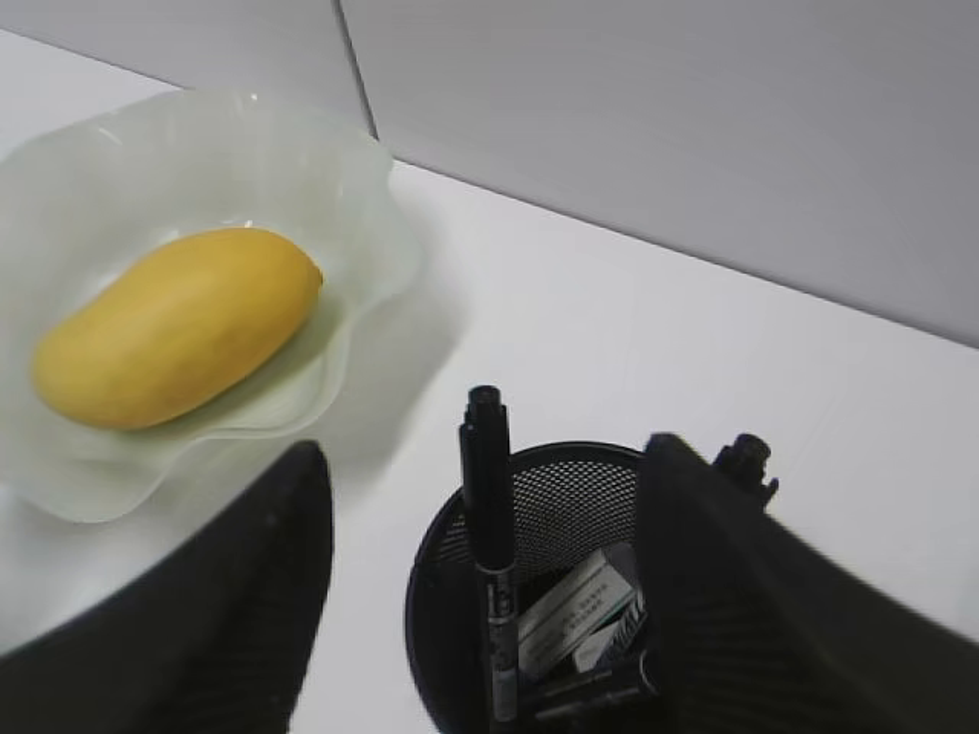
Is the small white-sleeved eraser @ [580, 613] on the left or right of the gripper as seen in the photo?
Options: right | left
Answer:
right
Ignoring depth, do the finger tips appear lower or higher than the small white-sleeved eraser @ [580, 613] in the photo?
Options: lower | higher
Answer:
higher
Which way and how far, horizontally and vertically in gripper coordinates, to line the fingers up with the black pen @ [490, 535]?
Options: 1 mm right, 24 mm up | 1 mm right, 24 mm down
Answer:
1 mm right, 24 mm down
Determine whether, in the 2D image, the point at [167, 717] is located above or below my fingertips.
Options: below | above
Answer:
below
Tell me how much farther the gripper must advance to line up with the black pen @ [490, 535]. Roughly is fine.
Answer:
19 mm.
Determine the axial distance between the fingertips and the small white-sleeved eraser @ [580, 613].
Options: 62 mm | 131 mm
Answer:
62 mm
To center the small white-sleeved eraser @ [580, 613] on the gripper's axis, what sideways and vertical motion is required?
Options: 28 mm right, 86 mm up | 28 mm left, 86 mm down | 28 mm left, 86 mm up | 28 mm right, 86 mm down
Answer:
28 mm right, 86 mm down
